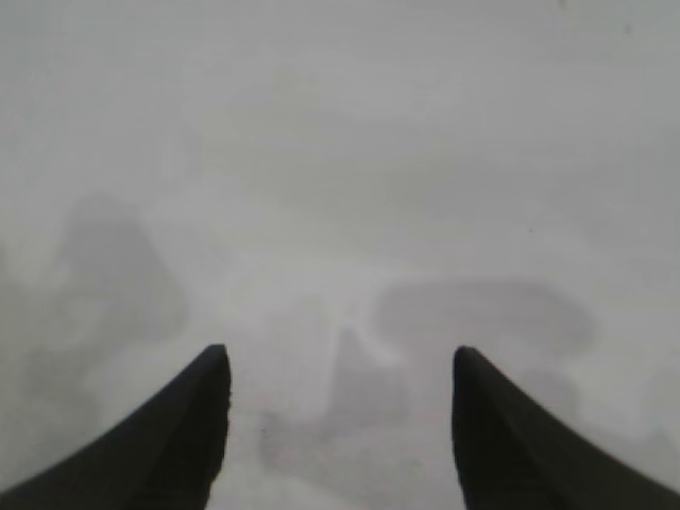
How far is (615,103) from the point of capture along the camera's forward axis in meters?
0.26

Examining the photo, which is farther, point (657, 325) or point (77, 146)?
point (77, 146)

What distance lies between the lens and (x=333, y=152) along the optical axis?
0.928 feet

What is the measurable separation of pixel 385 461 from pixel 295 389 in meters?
0.05

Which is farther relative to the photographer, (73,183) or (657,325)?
(73,183)

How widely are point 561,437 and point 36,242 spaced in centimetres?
28.8

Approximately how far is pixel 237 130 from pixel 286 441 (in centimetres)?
16.2

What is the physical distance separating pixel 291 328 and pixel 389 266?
0.179 feet

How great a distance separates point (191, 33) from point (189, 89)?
0.117 feet

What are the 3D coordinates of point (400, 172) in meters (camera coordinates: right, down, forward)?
(0.028, -0.036, 0.272)

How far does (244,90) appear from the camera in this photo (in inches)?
11.94

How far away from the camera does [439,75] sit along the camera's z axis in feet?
0.92

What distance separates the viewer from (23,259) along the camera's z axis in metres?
0.29

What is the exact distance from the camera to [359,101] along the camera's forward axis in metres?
0.29

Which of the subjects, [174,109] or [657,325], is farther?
[174,109]

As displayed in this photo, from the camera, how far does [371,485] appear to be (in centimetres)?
22.6

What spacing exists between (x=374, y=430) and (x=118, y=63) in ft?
0.82

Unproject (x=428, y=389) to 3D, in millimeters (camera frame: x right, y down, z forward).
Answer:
(37, 63, 235)

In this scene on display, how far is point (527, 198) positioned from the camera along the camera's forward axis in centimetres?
25.6

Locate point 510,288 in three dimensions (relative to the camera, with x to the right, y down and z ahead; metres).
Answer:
(0.075, 0.020, 0.246)

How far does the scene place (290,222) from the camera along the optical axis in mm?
274
